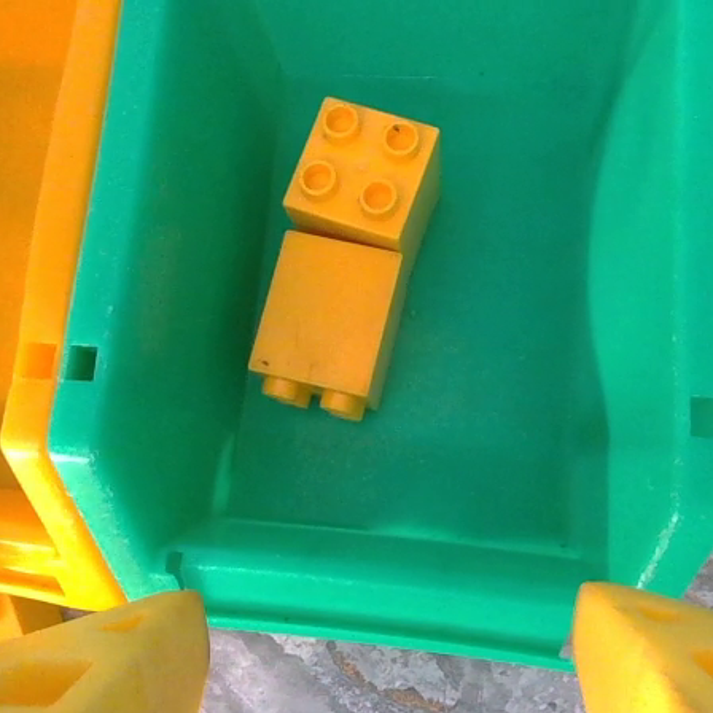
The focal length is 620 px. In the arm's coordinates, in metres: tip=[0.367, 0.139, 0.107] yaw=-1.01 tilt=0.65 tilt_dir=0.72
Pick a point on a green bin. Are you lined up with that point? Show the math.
Green bin: pixel (400, 573)
Spot straight below the gripper: (415, 582)
Gap right in the picture ≈ -0.003 m
Gap up in the picture ≈ 0.002 m
Picture right, in the arm's axes = (cos(yaw), sin(yaw)) = (cos(-1.01), sin(-1.01)) = (0.532, -0.847)
Picture up, in the arm's axes = (-sin(yaw), cos(yaw)) = (0.847, 0.532)
Move = gap right * picture right + gap up * picture up = -0.003 * (0.532, -0.847) + 0.002 * (0.847, 0.532) = (0.000, 0.004) m
Goal = tip + move = (0.367, 0.139) + (0.000, 0.004) = (0.367, 0.143) m
Length of the move = sqrt(0.000^2 + 0.004^2) = 0.004 m
Lined up (within 0.02 m)? 0.004 < 0.02, so yes
